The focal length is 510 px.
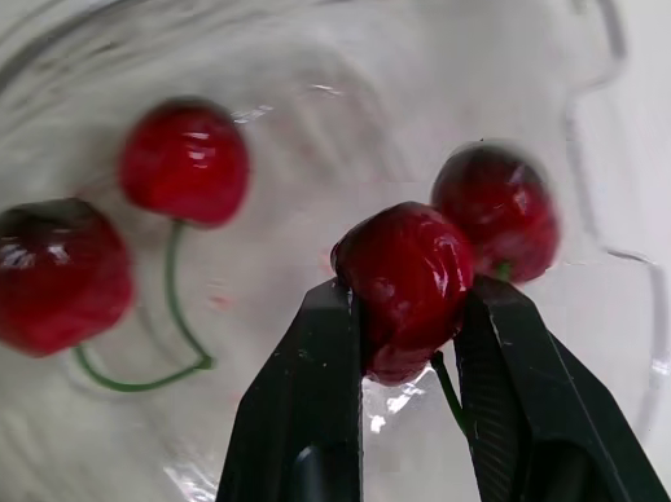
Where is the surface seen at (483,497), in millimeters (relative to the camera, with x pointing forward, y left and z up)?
(75, -22, -37)

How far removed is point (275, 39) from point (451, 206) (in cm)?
8.0

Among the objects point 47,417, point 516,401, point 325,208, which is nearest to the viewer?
point 516,401

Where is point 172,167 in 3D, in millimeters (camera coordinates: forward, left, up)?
(111, 35, 18)

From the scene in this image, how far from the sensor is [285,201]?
0.151 metres

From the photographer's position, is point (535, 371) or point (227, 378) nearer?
point (535, 371)

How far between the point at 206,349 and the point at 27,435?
0.141 feet

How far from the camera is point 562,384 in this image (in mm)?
64

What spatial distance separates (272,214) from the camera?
148 millimetres

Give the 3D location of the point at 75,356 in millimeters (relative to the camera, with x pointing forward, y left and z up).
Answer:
(120, 60, -24)

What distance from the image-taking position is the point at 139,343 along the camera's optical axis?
0.419 ft

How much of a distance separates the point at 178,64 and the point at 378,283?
0.276 ft

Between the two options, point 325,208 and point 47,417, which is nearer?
point 47,417

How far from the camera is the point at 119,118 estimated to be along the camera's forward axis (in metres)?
0.121

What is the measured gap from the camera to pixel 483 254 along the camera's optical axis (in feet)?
0.326

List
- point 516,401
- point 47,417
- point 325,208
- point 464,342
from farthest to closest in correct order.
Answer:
point 325,208, point 47,417, point 464,342, point 516,401

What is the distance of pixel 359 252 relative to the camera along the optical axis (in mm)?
86

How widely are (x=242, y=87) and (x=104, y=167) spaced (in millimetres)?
43

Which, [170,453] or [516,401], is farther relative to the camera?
[170,453]

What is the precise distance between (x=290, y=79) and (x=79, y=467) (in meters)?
0.115

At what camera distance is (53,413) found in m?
0.118

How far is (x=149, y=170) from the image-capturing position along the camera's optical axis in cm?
11.0
